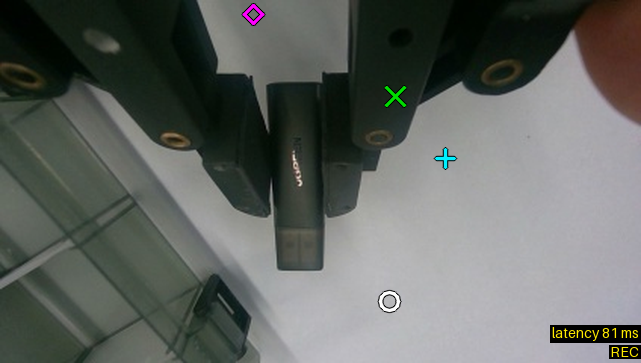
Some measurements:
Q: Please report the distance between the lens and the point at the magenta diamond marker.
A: 4.8 inches
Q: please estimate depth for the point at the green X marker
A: 2.4 inches
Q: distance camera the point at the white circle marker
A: 6.2 inches
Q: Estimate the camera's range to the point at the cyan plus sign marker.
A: 5.6 inches
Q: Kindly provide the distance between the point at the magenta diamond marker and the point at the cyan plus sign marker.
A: 3.8 inches
